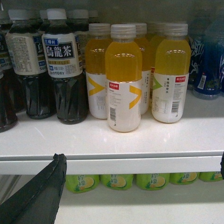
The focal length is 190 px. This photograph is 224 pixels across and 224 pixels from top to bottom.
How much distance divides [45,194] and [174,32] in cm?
32.0

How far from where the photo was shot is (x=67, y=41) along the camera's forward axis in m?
0.32

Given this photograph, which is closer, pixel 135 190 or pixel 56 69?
pixel 56 69

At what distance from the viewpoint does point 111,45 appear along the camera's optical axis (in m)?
0.31

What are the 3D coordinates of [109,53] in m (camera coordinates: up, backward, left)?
(0.096, -0.308, 0.004)

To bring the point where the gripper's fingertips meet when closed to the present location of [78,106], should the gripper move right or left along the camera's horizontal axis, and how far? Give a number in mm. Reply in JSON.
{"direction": "left", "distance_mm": 83}

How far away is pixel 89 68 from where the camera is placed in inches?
14.07

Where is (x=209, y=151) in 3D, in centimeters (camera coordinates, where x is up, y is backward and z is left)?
(-6.6, -30.3, -16.5)

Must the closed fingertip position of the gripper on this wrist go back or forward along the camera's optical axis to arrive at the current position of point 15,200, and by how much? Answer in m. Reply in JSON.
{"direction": "back", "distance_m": 0.030}

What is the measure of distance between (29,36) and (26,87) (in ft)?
0.32

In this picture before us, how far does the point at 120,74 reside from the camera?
30.8cm

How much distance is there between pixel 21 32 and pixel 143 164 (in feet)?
1.02

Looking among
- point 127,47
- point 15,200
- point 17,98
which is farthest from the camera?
point 17,98

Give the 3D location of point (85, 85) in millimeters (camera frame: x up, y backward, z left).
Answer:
(54, -386, 53)

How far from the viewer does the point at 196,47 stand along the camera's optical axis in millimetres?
484

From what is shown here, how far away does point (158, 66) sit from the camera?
13.43 inches

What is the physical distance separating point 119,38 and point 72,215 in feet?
1.40

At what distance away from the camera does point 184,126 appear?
0.36 m

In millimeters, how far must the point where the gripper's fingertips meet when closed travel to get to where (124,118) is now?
242

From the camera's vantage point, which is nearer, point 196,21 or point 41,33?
point 41,33

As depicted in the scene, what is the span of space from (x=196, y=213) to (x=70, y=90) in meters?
0.42

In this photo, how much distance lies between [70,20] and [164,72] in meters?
0.21

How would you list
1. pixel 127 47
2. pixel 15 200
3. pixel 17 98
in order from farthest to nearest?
pixel 17 98 > pixel 127 47 > pixel 15 200

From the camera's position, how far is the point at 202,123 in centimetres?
37.1

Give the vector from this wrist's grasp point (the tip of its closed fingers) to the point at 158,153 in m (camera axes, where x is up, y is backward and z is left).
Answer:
(-0.044, -0.205, -0.062)

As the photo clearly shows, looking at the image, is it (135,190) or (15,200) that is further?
(135,190)

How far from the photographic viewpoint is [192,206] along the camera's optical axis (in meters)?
0.46
